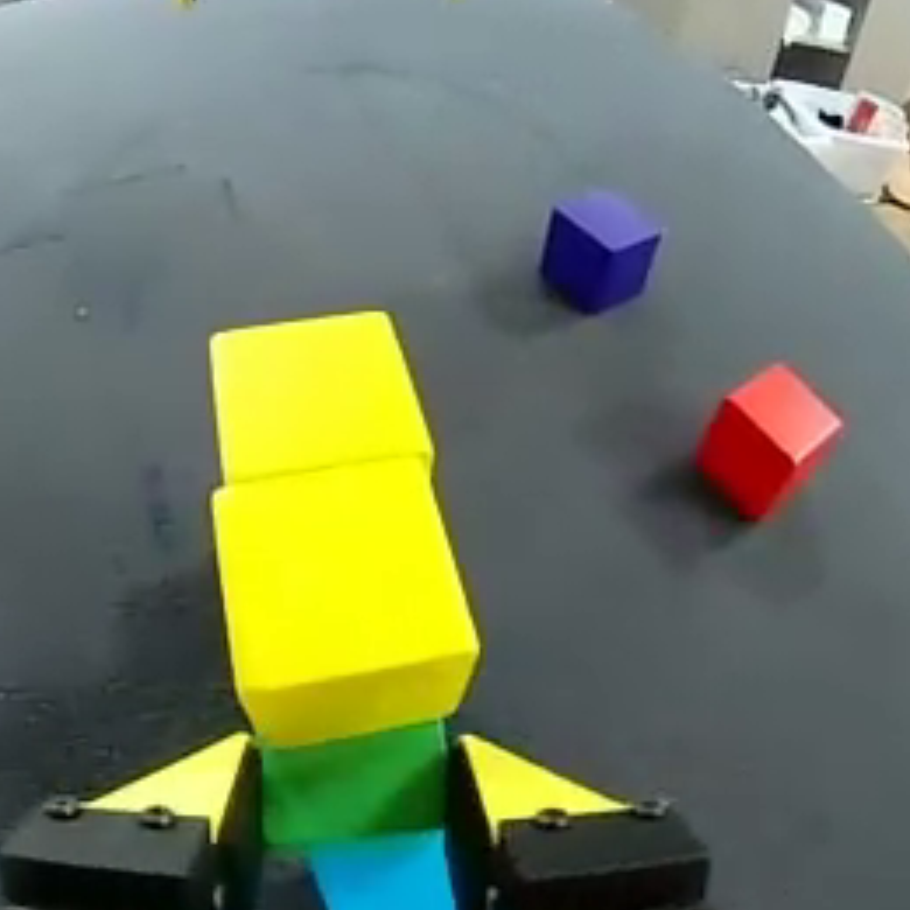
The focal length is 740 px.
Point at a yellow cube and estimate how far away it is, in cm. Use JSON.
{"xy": [355, 642], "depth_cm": 8.7}
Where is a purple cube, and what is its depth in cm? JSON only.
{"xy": [603, 243], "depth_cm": 23.3}
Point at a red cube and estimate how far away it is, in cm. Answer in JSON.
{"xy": [775, 432], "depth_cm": 18.5}
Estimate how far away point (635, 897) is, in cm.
6.7
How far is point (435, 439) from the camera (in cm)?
22.0
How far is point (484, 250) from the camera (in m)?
0.276
